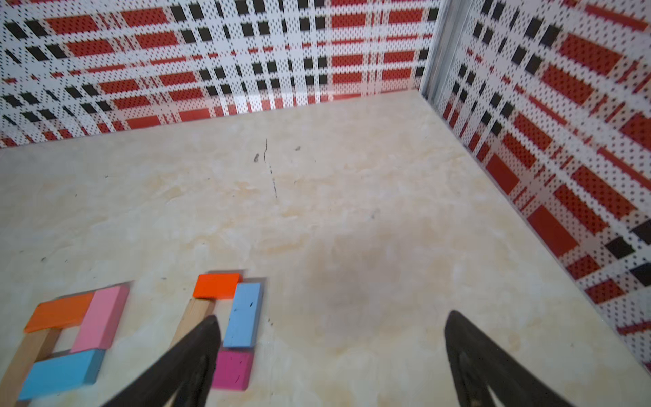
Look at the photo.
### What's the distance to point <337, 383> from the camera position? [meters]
It's about 0.223m away.

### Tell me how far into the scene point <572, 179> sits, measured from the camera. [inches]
Depth: 11.9in.

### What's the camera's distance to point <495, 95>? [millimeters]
406mm.

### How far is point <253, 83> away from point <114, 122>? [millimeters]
They're about 322mm apart.

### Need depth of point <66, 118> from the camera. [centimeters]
Roughly 48.5cm from the viewpoint.

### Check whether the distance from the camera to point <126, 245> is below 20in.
yes

